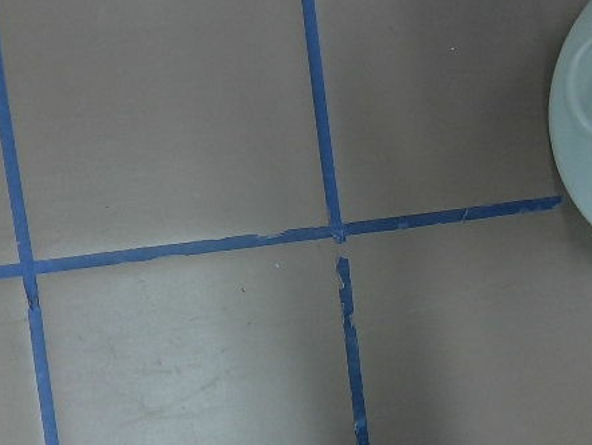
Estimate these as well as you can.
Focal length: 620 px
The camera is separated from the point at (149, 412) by 48.2 cm.
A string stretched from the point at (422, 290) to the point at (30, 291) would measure 30.5 cm.
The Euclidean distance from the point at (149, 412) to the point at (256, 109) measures 25.0 cm.
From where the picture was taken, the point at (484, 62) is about 49.6 cm away.
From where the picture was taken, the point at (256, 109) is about 48.8 cm away.
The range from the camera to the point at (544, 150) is 49.8 cm.
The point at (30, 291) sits 47.9 cm from the camera.
